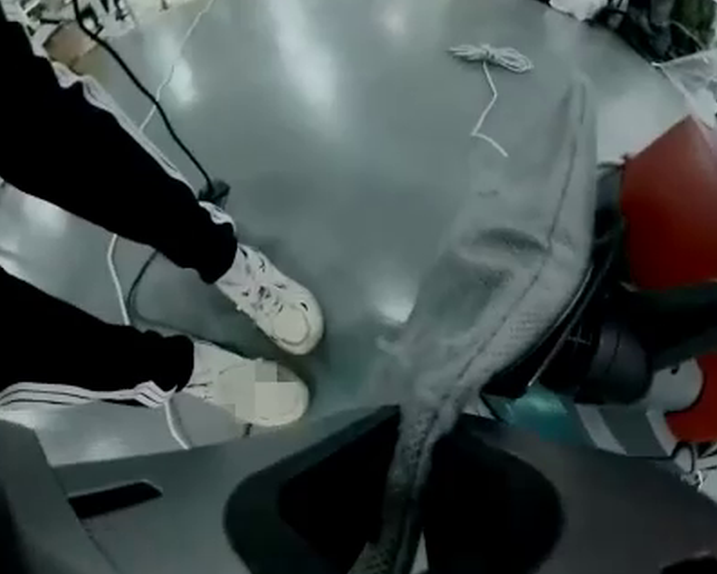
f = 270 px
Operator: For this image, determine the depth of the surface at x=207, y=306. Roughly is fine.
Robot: 550 mm
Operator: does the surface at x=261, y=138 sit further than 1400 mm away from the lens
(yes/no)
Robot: No
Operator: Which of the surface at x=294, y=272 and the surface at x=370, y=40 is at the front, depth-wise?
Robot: The surface at x=294, y=272
